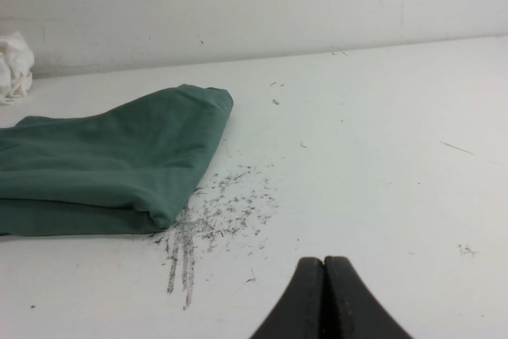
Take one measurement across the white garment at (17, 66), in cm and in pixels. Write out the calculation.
True size ≈ 11.2 cm
Edge pixels: (17, 32), (17, 101)
Size in pixels = 101 - 32 = 69 px
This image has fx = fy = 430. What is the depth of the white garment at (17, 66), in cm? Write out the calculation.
Depth = focal length · true size / size in pixels = 430 · 11.2 / 69 = 69.8 cm
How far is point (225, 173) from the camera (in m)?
0.439
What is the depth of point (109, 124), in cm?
50.1
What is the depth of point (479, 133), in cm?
46.3
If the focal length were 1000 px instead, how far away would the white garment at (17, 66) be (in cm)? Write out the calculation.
Depth = focal length · true size / size in pixels = 1000 · 11.2 / 69 = 162.3 cm
